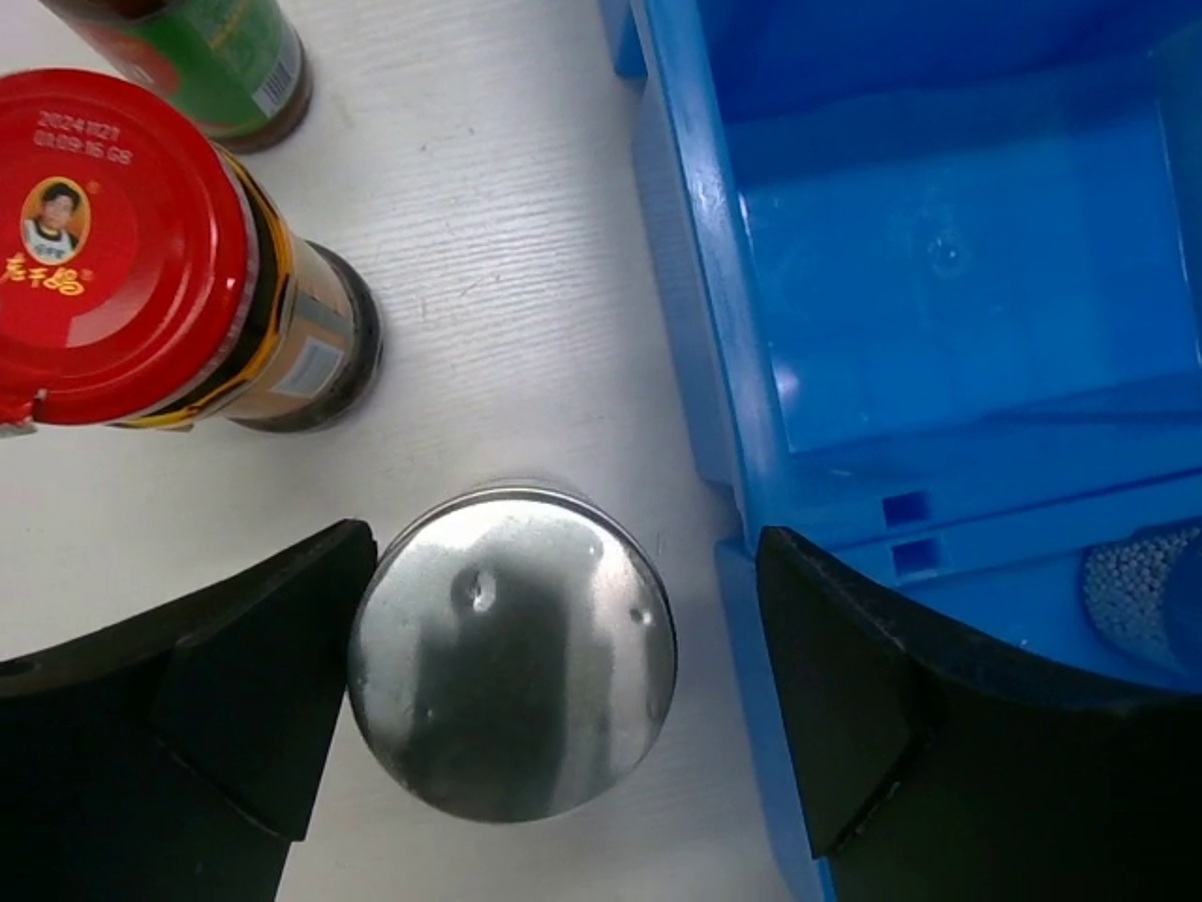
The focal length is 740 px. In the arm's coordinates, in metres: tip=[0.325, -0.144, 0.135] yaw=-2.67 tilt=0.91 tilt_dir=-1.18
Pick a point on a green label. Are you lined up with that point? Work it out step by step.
Green label: at (218, 57)
Going straight down, the gripper lands at: (560, 541)
Offset right in the image ≈ -0.095 m
Offset up in the image ≈ 0.133 m
Image right, in the arm's axes = (cos(yaw), sin(yaw)) = (cos(-2.67), sin(-2.67)) = (-0.891, -0.454)
Image up, in the arm's axes = (-sin(yaw), cos(yaw)) = (0.454, -0.891)
Move = offset right * image right + offset up * image up = -0.095 * (-0.891, -0.454) + 0.133 * (0.454, -0.891) = (0.145, -0.075) m
Target = tip + move = (0.325, -0.144) + (0.145, -0.075) = (0.470, -0.219) m
Distance to move = sqrt(0.145^2 + (-0.075)^2) = 0.163 m
Lined up (within 0.02 m)? 0.163 >= 0.02, so no
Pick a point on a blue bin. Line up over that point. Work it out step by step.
Blue bin: at (924, 207)
Going straight down, the gripper lands at: (560, 541)
Offset right in the image ≈ 0.144 m
Offset up in the image ≈ 0.114 m
Image right, in the arm's axes = (cos(yaw), sin(yaw)) = (cos(-2.67), sin(-2.67)) = (-0.891, -0.454)
Image up, in the arm's axes = (-sin(yaw), cos(yaw)) = (0.454, -0.891)
Move = offset right * image right + offset up * image up = 0.144 * (-0.891, -0.454) + 0.114 * (0.454, -0.891) = (-0.077, -0.167) m
Target = tip + move = (0.325, -0.144) + (-0.077, -0.167) = (0.248, -0.311) m
Distance to move = sqrt((-0.077)^2 + (-0.167)^2) = 0.184 m
Lined up before the move (within 0.02 m)? 0.184 >= 0.02, so no
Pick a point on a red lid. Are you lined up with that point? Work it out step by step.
Red lid: at (126, 243)
Going straight down, the gripper lands at: (560, 541)
Offset right in the image ≈ -0.080 m
Offset up in the image ≈ 0.055 m
Image right, in the arm's axes = (cos(yaw), sin(yaw)) = (cos(-2.67), sin(-2.67)) = (-0.891, -0.454)
Image up, in the arm's axes = (-sin(yaw), cos(yaw)) = (0.454, -0.891)
Move = offset right * image right + offset up * image up = -0.080 * (-0.891, -0.454) + 0.055 * (0.454, -0.891) = (0.096, -0.013) m
Target = tip + move = (0.325, -0.144) + (0.096, -0.013) = (0.421, -0.157) m
Distance to move = sqrt(0.096^2 + (-0.013)^2) = 0.097 m
Lined up (within 0.02 m)? 0.097 >= 0.02, so no
